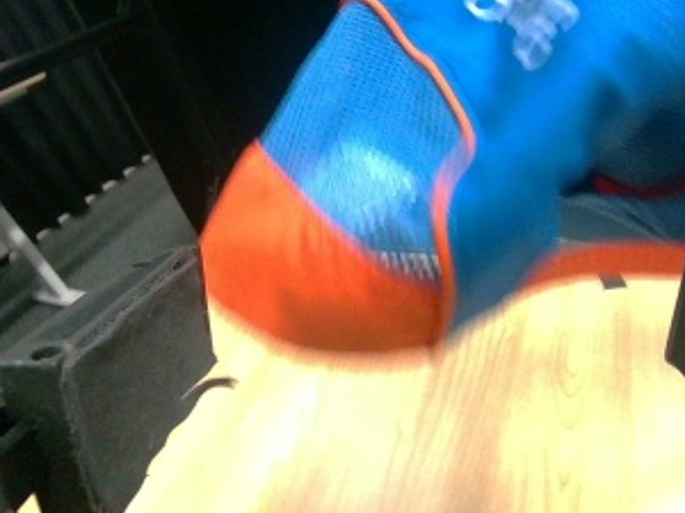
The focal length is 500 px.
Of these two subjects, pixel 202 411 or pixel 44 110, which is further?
pixel 44 110

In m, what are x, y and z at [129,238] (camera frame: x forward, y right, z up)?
(2.051, -0.836, 0.072)

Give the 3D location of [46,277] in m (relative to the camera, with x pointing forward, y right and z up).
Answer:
(1.719, -0.959, -0.067)

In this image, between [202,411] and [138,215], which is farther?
[138,215]

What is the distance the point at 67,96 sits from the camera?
7.404 ft

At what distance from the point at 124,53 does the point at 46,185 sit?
1112 millimetres

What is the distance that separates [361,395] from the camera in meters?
0.443

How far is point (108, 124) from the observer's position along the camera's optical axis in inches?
95.54

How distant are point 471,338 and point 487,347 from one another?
19 millimetres

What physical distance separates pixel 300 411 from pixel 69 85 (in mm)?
2311

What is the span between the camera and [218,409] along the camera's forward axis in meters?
0.476

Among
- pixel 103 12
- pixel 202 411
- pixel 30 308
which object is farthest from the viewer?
pixel 30 308

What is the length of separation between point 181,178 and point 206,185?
80 millimetres

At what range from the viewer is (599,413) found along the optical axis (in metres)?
0.368

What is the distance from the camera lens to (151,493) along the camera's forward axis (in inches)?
16.74

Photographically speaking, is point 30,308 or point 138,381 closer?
point 138,381

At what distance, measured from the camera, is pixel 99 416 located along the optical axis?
0.068 m

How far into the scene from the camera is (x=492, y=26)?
115 mm

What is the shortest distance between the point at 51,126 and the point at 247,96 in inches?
45.02

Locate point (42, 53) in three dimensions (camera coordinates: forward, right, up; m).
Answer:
(1.197, -0.682, 0.465)

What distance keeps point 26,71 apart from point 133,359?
1.351 m

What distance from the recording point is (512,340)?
0.445m

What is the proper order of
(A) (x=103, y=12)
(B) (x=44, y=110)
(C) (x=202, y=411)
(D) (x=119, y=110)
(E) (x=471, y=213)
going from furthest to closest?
(D) (x=119, y=110)
(B) (x=44, y=110)
(A) (x=103, y=12)
(C) (x=202, y=411)
(E) (x=471, y=213)
